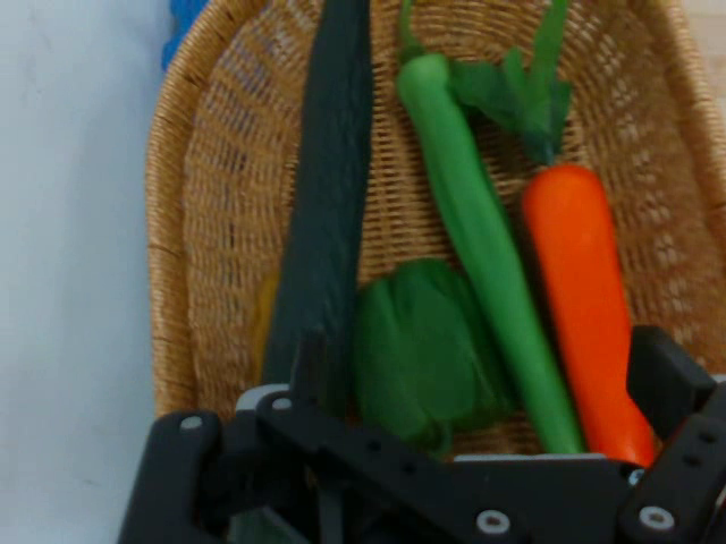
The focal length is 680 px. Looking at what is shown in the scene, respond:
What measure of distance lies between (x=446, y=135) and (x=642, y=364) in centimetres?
19.6

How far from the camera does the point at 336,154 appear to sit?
30.8cm

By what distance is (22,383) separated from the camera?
43.1 centimetres

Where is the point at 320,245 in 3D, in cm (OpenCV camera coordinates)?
(-1.9, -1.1, 29.6)

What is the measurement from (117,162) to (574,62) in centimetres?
33.5

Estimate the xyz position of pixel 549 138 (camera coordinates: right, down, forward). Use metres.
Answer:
(0.090, -0.064, 0.334)

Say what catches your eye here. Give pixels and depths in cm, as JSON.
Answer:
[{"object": "cucumber", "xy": [322, 228], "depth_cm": 29.8}]

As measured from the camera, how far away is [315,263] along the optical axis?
29.3 cm

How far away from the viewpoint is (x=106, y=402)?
492mm

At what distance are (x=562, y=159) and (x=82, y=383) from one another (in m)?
0.35

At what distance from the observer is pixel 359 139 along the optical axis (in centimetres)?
31.2

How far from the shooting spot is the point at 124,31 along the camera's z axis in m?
0.54

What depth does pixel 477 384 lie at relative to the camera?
0.932ft

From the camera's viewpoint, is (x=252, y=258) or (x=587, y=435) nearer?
(x=587, y=435)

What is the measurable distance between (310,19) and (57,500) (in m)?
0.34

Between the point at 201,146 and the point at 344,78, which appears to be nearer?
the point at 344,78

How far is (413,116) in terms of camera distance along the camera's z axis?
1.177 feet

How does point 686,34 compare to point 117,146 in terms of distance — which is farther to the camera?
point 117,146
